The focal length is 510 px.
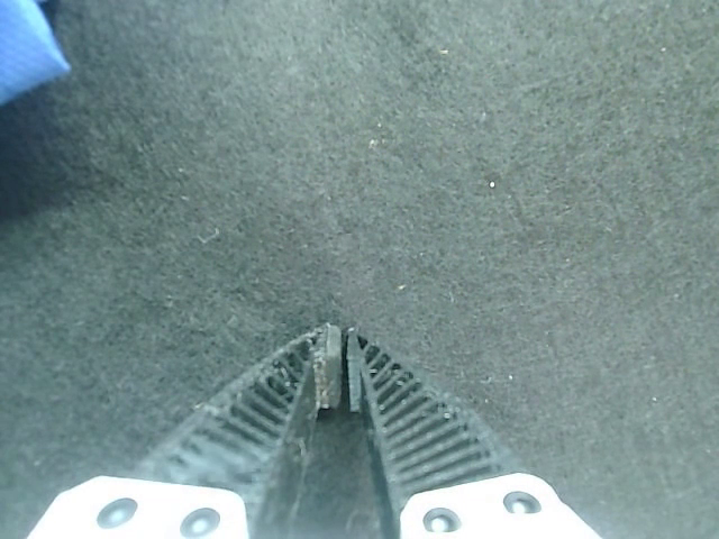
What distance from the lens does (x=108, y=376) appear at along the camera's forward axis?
0.126 m

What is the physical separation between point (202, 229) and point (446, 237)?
0.198 feet

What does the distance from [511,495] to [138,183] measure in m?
0.108

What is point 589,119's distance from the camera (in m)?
0.125

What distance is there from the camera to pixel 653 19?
12.5 centimetres

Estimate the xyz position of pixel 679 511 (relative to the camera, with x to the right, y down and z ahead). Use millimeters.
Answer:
(82, 65, 135)

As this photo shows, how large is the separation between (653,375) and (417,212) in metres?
0.073

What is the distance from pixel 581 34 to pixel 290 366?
106mm

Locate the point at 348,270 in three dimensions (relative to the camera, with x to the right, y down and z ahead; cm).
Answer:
(-0.6, 0.0, 12.9)

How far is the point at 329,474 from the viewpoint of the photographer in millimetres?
130

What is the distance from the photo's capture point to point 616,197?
0.126m

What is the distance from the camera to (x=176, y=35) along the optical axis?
0.119 m

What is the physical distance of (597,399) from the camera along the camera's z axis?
12.8 cm

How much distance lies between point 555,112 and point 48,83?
0.393 feet

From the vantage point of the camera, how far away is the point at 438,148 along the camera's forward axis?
0.123 meters

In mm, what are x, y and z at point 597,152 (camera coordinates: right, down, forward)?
(55, -29, 125)

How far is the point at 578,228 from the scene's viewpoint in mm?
125

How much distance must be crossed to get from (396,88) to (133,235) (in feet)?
0.241
